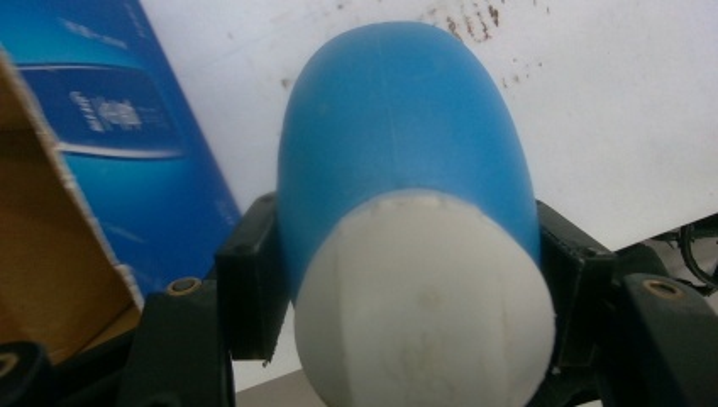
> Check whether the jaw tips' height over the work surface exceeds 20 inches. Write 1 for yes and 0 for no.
0
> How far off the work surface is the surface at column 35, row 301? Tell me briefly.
It's 4.9 inches up.
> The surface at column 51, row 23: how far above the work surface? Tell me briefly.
Its height is 4.8 inches.
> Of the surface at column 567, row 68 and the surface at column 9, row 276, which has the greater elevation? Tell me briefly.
It's the surface at column 9, row 276.
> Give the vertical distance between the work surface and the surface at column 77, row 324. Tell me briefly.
It's 4.3 inches up.
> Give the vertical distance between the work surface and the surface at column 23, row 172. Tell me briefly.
It's 3.2 inches up.
